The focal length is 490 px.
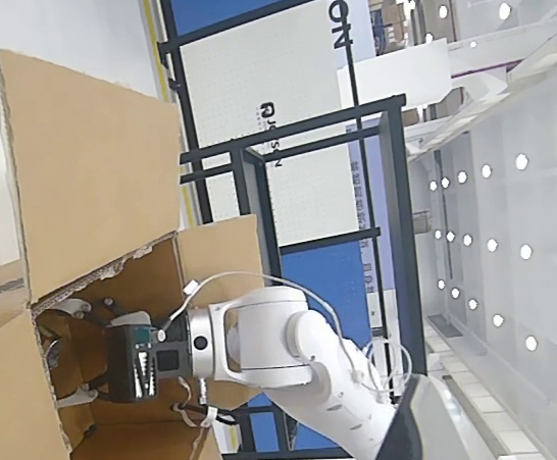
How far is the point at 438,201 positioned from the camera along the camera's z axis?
684.0 centimetres

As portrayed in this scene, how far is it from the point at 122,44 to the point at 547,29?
12.319 ft

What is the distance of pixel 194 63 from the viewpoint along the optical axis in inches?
135.99

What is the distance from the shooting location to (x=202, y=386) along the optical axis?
0.502 metres

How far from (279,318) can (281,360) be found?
0.136 ft

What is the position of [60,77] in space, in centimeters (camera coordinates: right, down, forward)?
(-11.3, -8.2, 26.4)

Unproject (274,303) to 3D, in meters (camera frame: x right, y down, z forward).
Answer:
(-0.002, 0.071, 0.495)

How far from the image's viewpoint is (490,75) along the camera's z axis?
5.496 m

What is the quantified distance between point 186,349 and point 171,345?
2.2cm

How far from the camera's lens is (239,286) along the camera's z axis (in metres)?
0.581

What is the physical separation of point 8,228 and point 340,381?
1.239 ft

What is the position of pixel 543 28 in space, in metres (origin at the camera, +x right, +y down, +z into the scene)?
(2.136, -1.609, 4.907)

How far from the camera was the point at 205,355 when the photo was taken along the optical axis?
468 millimetres

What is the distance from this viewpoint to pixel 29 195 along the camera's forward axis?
22.8cm

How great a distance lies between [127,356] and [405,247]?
89.9 centimetres

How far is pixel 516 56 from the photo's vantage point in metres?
5.012

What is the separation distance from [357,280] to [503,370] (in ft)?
12.975

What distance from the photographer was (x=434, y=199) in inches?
269.90
